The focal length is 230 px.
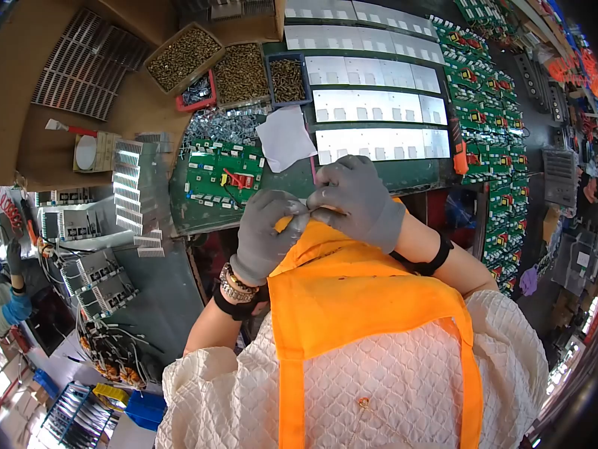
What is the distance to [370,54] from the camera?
1.650ft

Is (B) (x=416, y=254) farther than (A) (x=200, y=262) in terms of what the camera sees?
No

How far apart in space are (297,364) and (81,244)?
2.746ft

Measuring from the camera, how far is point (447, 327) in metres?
0.18

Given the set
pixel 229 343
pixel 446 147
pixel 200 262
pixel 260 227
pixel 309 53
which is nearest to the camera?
pixel 260 227

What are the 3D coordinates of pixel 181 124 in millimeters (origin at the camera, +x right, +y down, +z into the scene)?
(-295, -252, 485)

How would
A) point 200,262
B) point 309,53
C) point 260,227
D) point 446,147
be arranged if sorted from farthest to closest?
1. point 200,262
2. point 446,147
3. point 309,53
4. point 260,227

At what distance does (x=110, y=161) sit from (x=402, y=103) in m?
0.81

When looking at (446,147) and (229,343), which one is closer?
(229,343)

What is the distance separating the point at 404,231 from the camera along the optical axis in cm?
28.6

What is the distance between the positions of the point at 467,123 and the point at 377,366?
0.81 meters

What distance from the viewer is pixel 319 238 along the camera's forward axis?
1.465ft

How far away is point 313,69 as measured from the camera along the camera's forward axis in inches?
18.95

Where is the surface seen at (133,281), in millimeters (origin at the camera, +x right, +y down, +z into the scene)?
(-534, 194, 588)

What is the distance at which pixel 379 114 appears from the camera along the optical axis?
530 millimetres

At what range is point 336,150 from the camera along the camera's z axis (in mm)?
544

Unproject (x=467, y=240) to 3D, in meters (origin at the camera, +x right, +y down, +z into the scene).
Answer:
(1.064, 0.109, 1.153)

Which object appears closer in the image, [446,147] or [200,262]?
[446,147]

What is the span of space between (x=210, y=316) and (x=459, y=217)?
1.20 meters

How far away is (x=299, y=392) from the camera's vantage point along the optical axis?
15.5 centimetres

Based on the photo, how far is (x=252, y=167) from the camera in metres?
0.54

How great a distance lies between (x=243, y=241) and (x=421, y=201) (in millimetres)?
1313

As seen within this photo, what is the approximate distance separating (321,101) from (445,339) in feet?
1.77
